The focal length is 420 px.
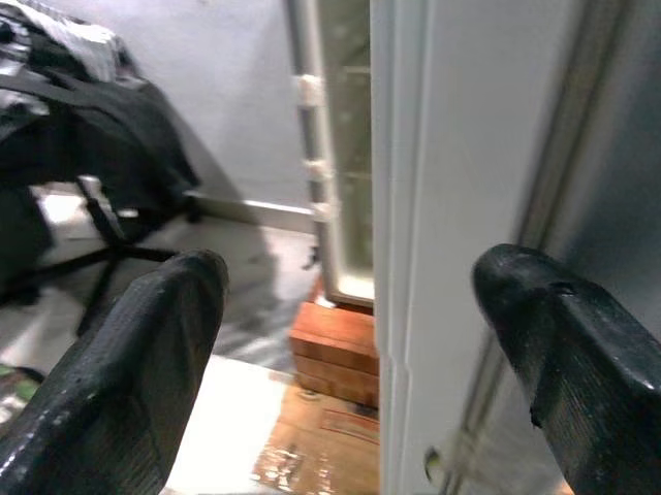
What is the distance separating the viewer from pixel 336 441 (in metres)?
0.840

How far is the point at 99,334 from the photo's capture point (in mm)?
63

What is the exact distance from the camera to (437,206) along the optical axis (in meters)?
0.111

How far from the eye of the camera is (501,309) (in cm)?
8.9

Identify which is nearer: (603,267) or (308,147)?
(603,267)

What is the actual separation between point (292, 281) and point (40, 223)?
60.0 centimetres

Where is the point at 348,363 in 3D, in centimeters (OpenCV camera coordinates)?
(3.4, 22.5, 81.0)

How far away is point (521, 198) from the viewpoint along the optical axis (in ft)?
0.307

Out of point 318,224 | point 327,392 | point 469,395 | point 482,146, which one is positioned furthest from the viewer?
point 327,392

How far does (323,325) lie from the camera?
0.823 m

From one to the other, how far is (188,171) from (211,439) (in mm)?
581

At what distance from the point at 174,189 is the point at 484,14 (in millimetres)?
912

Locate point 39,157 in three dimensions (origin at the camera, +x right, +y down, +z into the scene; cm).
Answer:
(-56.2, -17.3, 81.4)

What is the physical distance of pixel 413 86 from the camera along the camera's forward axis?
0.317 ft

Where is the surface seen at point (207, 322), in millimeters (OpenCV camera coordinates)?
(-26, 16, 90)

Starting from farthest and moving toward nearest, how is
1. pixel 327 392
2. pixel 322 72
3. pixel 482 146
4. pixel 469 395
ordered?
pixel 327 392 > pixel 322 72 > pixel 469 395 > pixel 482 146

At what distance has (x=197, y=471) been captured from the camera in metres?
0.821

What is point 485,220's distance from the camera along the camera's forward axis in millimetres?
102

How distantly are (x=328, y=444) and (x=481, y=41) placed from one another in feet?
2.863

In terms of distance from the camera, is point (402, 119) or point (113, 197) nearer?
point (402, 119)

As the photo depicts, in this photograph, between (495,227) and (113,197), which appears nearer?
(495,227)

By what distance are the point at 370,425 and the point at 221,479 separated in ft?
1.004

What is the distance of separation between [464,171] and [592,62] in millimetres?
34
